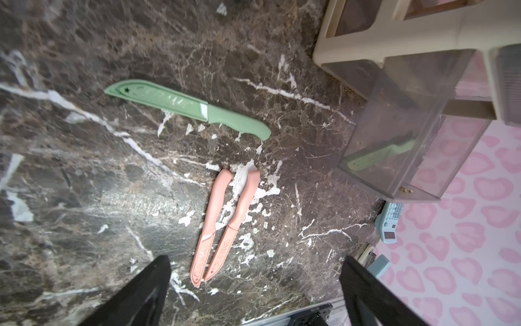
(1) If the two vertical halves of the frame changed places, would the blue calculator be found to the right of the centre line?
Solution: No.
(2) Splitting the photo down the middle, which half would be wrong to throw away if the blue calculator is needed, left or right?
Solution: Right.
